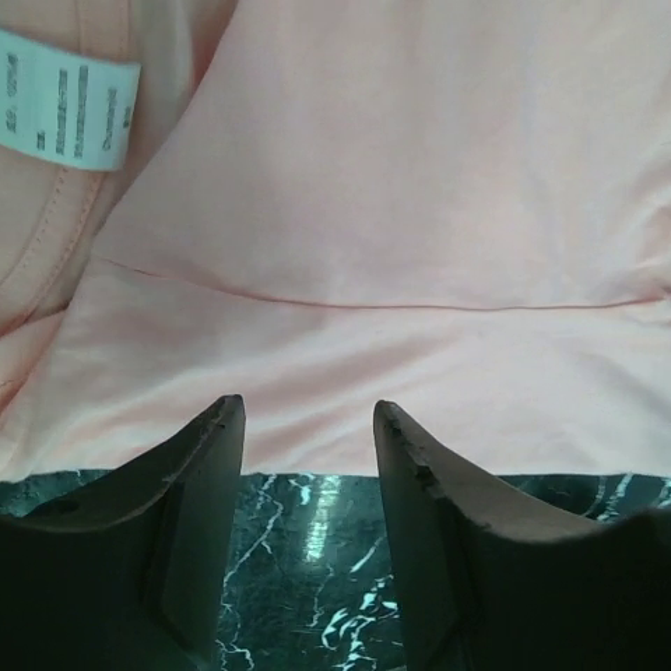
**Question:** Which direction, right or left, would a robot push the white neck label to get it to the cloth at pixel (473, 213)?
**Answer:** right

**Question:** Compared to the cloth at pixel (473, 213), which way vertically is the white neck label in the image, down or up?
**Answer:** up

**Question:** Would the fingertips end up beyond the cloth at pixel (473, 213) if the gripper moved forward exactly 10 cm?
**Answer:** yep

